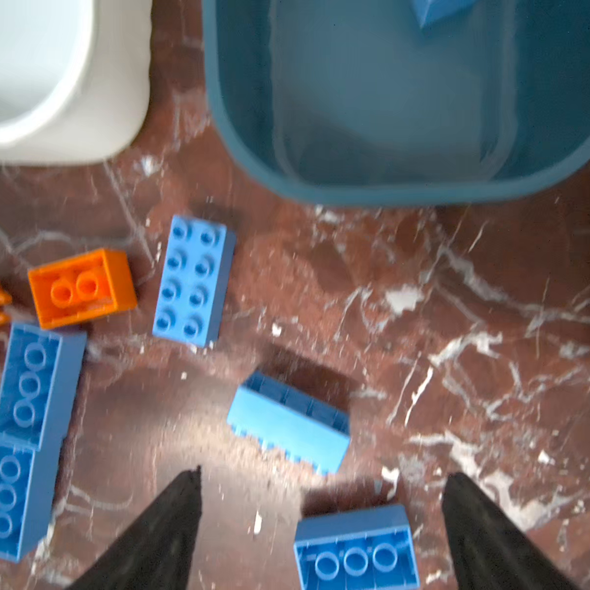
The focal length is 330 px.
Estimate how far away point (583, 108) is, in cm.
14.3
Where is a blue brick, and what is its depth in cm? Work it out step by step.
Pixel: (354, 549)
Opposite edges: (297, 563), (413, 545)
Size in the image = √((413 - 297)² + (563 - 545)²) = 117 px
Physical size ≈ 6.5 cm
Depth = focal length × physical size / size in the image = 330 × 6.5 / 117 = 18.3 cm
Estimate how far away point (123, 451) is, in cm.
21.3
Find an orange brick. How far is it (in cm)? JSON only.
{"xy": [82, 287], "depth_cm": 19.1}
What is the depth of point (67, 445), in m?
0.216
